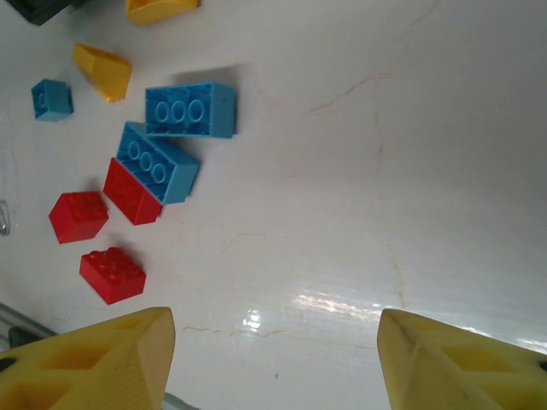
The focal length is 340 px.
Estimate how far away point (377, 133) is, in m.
0.16
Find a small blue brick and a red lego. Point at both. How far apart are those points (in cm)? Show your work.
Small blue brick: pixel (52, 96), depth ≈ 31.2 cm
Red lego: pixel (79, 215), depth ≈ 28.8 cm
Gap across the image ≈ 11.8 cm
Depth gap = 31.2 - 28.8 = 2.4 cm
Total distance = √(gap across the image² + depth gap²) = √(11.8² + 2.4²) = 12.0 cm
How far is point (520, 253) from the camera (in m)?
0.14
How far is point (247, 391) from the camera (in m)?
0.23
